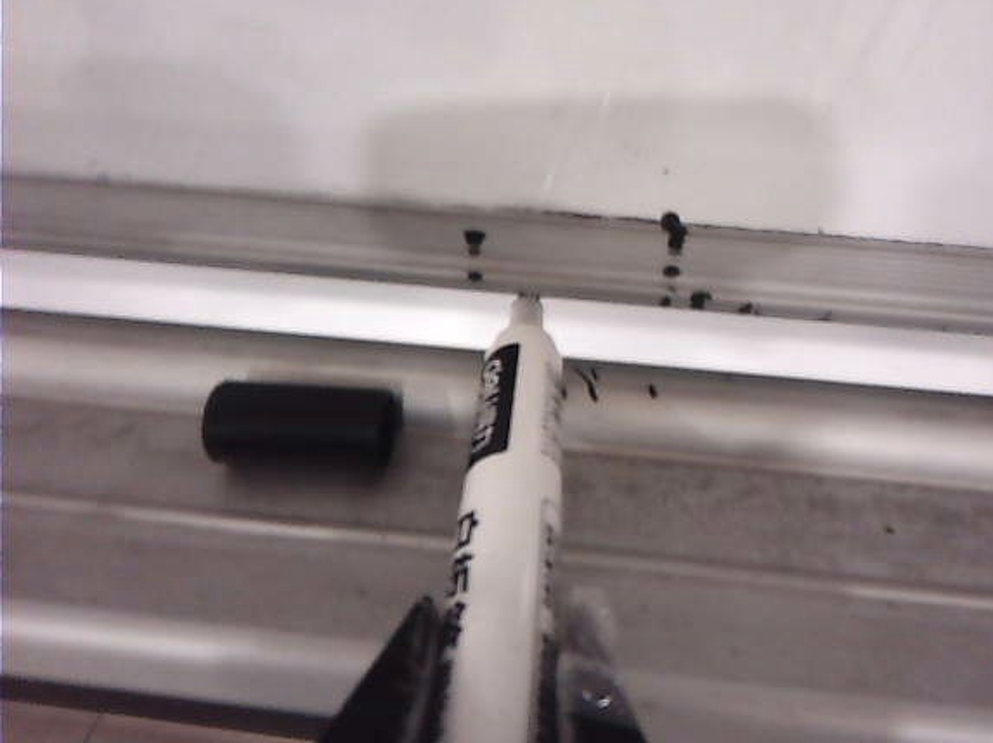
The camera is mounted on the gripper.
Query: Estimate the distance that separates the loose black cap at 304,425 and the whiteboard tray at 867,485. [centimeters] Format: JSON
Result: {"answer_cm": 10}
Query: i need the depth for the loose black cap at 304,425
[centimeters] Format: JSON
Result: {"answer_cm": 14}
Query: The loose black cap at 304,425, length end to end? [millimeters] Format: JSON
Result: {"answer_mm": 35}
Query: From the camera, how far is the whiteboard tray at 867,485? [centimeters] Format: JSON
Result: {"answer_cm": 14}
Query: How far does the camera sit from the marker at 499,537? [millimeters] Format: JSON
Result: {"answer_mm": 104}
